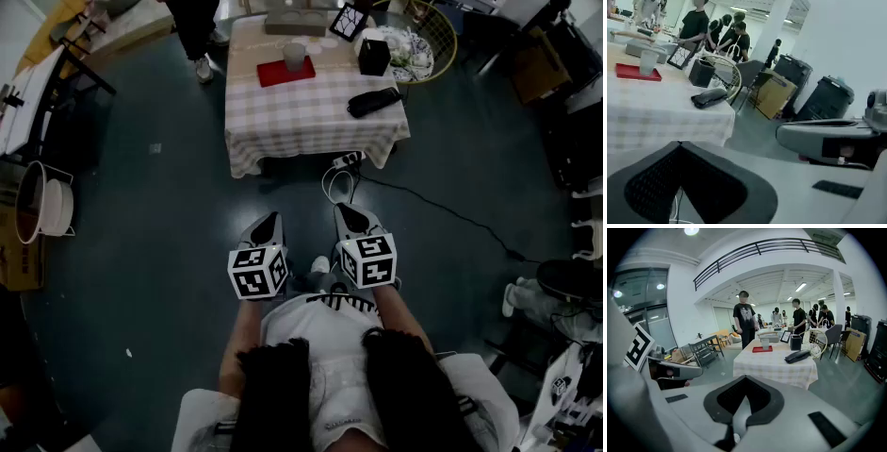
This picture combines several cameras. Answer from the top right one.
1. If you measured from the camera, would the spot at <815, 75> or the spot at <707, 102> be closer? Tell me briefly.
Closer: the spot at <707, 102>
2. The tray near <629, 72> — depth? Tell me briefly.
45 cm, roughly.
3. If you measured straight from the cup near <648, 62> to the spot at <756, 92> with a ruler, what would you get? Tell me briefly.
Around 234 cm.
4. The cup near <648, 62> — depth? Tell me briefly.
That's 48 cm.
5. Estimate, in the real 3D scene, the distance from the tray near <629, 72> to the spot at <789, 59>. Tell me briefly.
approx 262 cm
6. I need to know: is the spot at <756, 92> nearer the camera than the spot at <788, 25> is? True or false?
true
